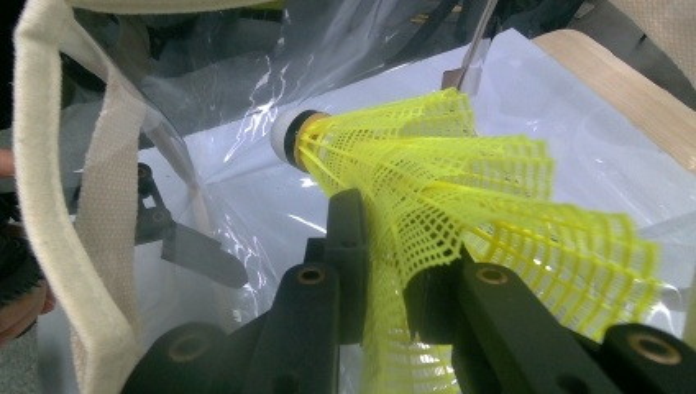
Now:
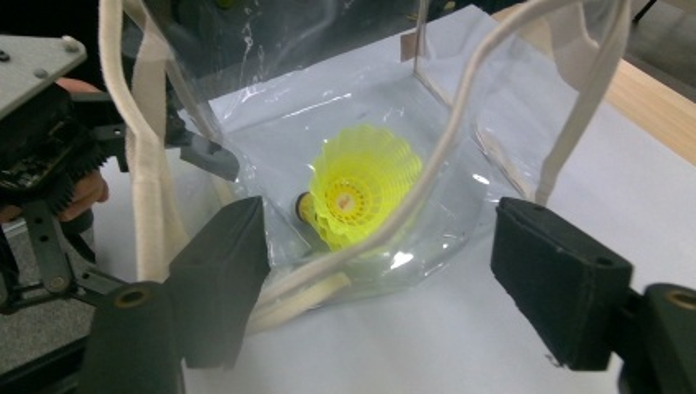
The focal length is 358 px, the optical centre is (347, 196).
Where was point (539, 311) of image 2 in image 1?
on the gripper
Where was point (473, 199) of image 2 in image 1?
hidden
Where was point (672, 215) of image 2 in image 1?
out of view
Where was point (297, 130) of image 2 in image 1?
[309, 182]
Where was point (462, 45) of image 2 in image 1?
[507, 82]
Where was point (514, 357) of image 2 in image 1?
out of view
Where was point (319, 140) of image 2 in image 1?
hidden
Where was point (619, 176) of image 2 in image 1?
out of view
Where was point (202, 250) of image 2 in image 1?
on the gripper
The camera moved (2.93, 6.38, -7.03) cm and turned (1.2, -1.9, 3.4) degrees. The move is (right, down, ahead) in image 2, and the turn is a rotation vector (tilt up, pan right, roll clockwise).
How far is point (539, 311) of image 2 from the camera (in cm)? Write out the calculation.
In image 1: it moves with the camera, so can't triangulate
Estimated depth ~ 8.4 cm
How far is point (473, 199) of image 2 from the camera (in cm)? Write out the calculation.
In image 1: hidden, so can't triangulate
Estimated depth ~ 30.6 cm
